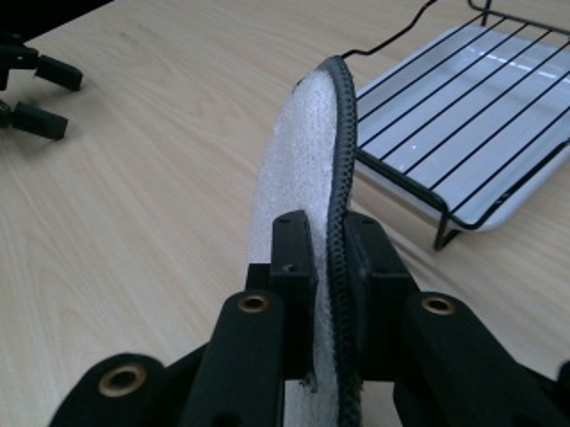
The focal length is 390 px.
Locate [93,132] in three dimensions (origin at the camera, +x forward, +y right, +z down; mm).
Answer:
(357, -178, -75)

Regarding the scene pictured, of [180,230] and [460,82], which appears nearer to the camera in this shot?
[180,230]

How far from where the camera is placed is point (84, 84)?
0.417 metres

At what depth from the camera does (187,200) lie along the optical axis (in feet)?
0.930

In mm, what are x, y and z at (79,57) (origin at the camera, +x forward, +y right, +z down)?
(459, -246, -187)

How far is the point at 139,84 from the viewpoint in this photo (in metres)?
0.395

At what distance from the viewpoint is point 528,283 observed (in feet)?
0.668

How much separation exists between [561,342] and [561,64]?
0.201m

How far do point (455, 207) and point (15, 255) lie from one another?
0.305 meters

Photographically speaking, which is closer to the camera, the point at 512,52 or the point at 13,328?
the point at 13,328

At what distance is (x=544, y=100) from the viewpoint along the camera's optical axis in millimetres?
273

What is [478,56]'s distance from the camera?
311 millimetres

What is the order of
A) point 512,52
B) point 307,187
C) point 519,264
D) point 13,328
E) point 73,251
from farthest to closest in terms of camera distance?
1. point 512,52
2. point 73,251
3. point 13,328
4. point 519,264
5. point 307,187

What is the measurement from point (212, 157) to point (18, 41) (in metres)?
0.248

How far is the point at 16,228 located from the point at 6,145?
0.124 metres

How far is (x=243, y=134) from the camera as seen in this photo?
0.319m

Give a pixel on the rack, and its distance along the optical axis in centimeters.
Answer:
(521, 91), 28.4 centimeters

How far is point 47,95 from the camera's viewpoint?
417 millimetres
